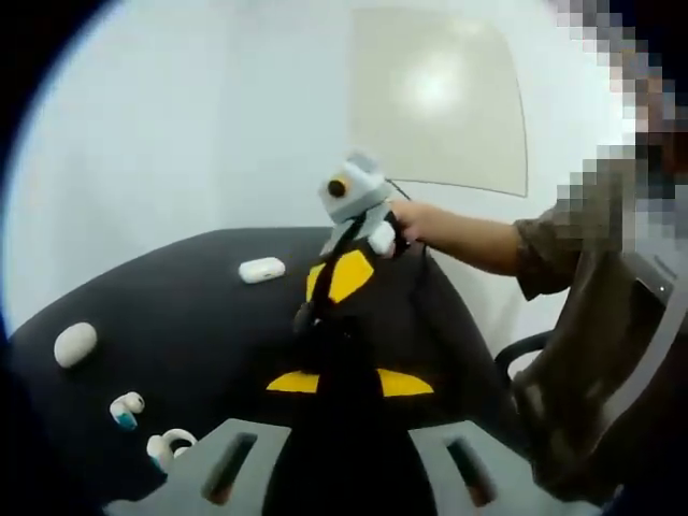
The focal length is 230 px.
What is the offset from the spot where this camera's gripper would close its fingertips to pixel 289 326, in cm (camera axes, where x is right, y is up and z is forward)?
(-4.8, 0.0, 5.5)

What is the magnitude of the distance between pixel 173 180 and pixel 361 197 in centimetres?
60.4

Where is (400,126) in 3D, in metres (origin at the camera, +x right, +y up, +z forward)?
(0.147, 0.413, 0.575)

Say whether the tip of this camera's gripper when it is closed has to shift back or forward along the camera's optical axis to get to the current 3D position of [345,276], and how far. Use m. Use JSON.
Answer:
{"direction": "forward", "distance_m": 0.068}

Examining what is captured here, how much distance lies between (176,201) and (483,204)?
37.08 inches

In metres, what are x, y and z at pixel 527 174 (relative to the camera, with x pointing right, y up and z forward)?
(0.601, 0.310, 0.557)

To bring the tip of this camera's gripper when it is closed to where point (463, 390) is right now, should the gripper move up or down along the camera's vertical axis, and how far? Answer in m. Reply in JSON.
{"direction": "down", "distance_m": 0.024}

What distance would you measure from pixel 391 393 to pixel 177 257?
48.2 cm

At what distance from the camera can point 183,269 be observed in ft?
1.01

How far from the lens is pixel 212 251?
1.383 ft

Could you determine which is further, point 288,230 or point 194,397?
point 288,230

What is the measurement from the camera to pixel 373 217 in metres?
0.24

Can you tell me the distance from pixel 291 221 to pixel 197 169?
1.249ft

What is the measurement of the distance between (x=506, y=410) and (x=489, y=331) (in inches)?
31.29

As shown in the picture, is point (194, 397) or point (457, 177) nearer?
point (194, 397)

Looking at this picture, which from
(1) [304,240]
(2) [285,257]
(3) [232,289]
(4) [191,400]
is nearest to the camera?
(4) [191,400]

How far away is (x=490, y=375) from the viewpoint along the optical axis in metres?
0.12

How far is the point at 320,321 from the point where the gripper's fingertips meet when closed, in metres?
0.07

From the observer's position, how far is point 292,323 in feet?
0.60

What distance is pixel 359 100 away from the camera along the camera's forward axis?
55.9cm

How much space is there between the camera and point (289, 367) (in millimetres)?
134

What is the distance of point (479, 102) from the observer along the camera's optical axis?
50.7cm

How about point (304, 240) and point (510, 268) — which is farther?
point (304, 240)

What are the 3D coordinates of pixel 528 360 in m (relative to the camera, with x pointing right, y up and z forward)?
(0.835, -0.448, 0.759)

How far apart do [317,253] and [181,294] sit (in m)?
0.23

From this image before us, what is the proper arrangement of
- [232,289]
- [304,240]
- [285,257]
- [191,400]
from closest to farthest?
[191,400] → [232,289] → [285,257] → [304,240]

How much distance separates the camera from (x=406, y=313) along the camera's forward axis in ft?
0.66
